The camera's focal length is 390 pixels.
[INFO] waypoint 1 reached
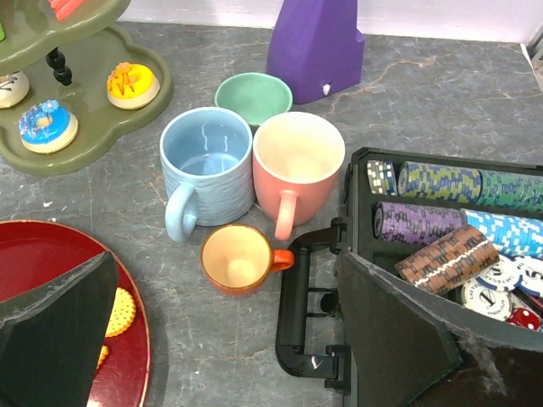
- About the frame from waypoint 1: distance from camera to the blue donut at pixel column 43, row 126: 469 mm.
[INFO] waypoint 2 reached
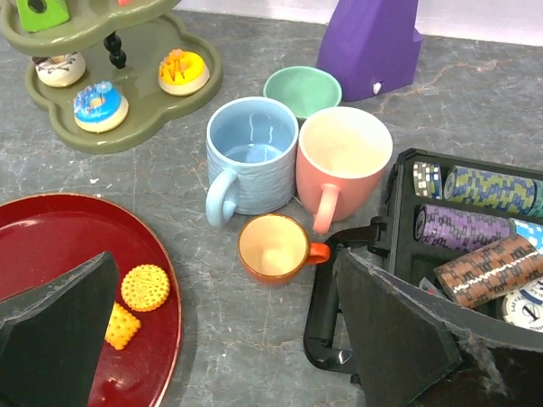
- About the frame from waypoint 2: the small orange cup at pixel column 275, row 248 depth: 354 mm.
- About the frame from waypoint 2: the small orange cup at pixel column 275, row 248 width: 65 mm.
